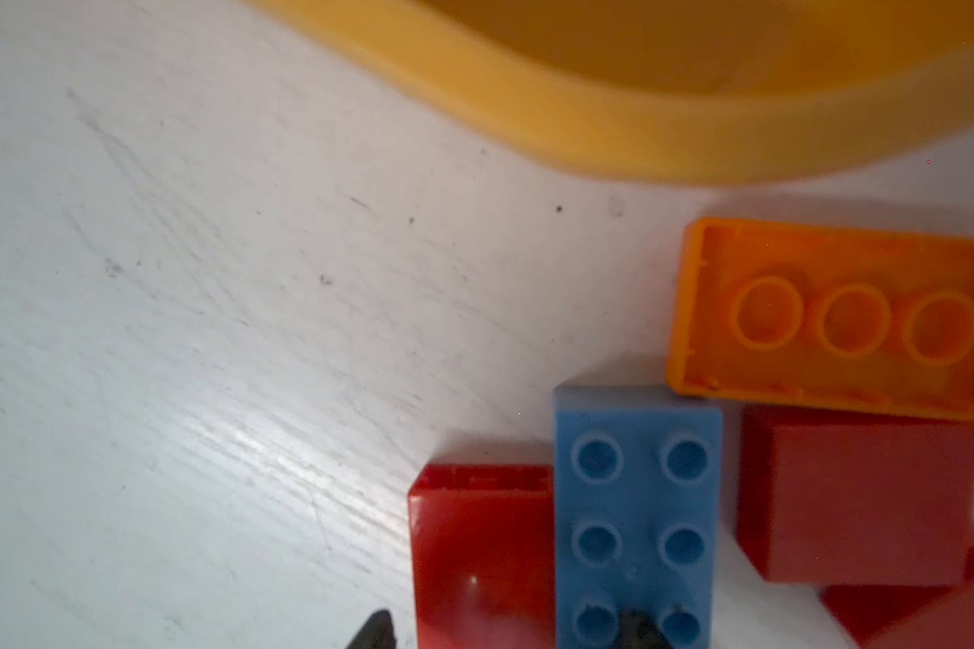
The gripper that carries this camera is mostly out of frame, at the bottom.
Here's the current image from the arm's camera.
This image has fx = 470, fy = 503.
Query: Nearer to the end effector: the orange brick near (826, 317) or the yellow tub near (665, 70)?
A) the orange brick
B) the yellow tub
Result: A)
Query: Does aligning the hand with the red lego near (858, 487) involve moving right?
A) Yes
B) No
Result: A)
Query: For the fingers to point straight at the blue brick near (637, 438), how much horizontal and vertical travel is needed?
A) left 2.8 cm, up 3.6 cm
B) right 2.8 cm, up 3.6 cm
C) right 2.8 cm, down 3.6 cm
D) left 2.8 cm, down 3.6 cm
Result: B)
Query: What is the projected distance from the fingertips to the blue brick near (637, 438) along the approach direction? Measure in cm.
Result: 1.2 cm
Query: How far in front of the tool tip does the red lego near (858, 487) sit along the gripper's axis, ignoring sideways offset? Measure in cm.
Result: 1.0 cm
